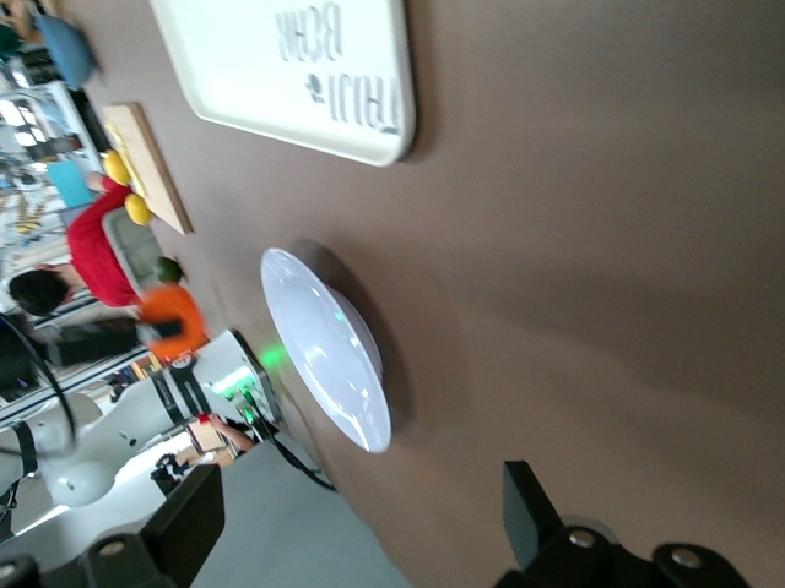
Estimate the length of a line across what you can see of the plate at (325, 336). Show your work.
Physical size ~ 20.4 cm
Edges: (275, 249), (388, 447)
Apparent size = sqrt((388 - 275)**2 + (447 - 249)**2) = 228 px
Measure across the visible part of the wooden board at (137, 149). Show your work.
Physical size ~ 23.9 cm
Edges: (118, 106), (171, 226)
Apparent size = sqrt((171 - 118)**2 + (226 - 106)**2) = 131 px
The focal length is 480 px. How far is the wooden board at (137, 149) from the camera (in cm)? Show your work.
Distance = focal length * physical size / apparent size = 480 * 23.9 / 131 = 87.6 cm
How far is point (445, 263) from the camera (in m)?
0.29
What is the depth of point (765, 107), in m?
0.13
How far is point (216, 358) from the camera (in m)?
0.94
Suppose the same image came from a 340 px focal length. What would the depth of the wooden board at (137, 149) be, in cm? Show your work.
Distance = focal length * physical size / apparent size = 340 * 23.9 / 131 = 62.0 cm
